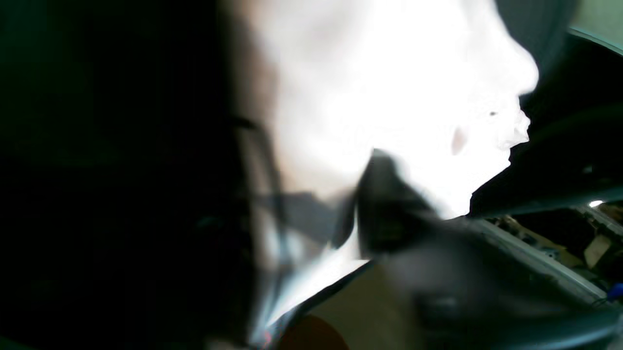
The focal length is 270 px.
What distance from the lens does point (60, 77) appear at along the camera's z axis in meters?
0.056

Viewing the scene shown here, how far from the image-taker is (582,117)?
18.60 inches

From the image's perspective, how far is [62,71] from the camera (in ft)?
0.186

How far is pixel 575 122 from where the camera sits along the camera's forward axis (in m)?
0.481

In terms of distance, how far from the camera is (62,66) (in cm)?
5.7

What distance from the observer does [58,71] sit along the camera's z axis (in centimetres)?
5.7
